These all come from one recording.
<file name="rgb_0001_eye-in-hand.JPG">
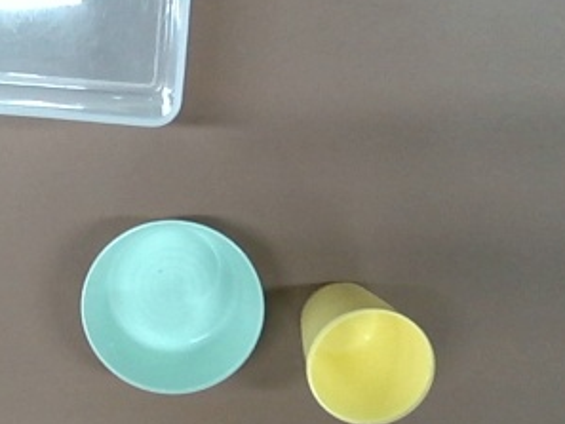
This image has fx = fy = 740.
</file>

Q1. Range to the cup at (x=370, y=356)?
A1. The depth is 50.3 cm.

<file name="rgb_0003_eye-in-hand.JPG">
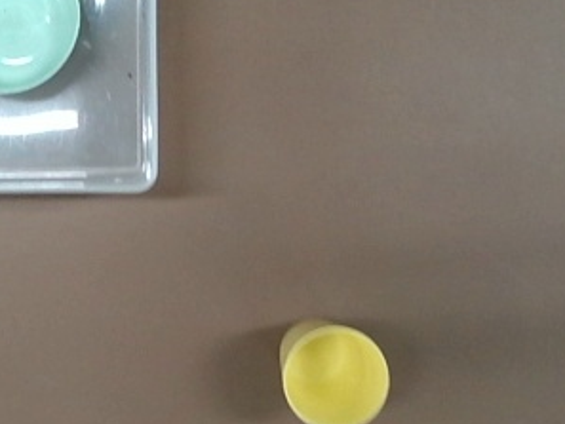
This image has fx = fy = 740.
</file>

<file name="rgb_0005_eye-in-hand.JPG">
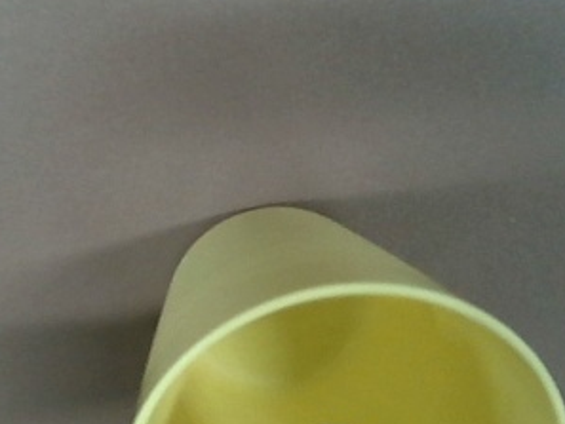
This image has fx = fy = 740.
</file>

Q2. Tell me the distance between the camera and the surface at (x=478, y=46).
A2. Somewhere near 19.9 cm.

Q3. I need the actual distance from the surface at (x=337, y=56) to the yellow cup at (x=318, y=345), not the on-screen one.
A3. Roughly 7.9 cm.

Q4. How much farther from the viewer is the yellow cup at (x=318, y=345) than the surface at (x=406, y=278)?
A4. Approximately 7.7 cm.

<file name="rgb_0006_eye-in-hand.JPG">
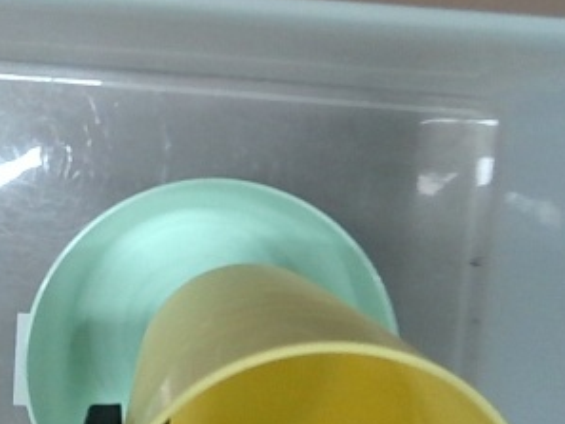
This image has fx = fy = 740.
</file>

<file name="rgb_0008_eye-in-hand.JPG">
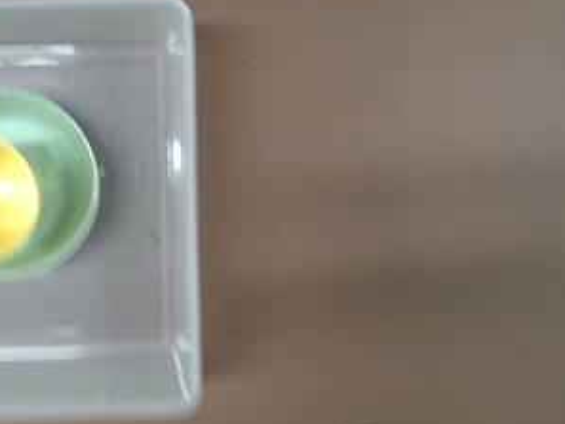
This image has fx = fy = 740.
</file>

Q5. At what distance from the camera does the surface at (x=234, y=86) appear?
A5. Looks like 51.6 cm.

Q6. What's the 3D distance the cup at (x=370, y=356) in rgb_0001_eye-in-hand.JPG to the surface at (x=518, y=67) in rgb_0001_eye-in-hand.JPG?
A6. approx 21.8 cm

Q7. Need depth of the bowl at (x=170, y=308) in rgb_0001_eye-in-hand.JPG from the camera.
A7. I'd estimate 52.3 cm.

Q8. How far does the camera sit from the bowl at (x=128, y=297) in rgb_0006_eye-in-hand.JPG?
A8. I'd say 25.7 cm.

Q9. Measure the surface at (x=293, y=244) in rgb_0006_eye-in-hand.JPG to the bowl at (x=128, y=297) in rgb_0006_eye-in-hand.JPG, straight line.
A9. They're about 6.1 cm apart.

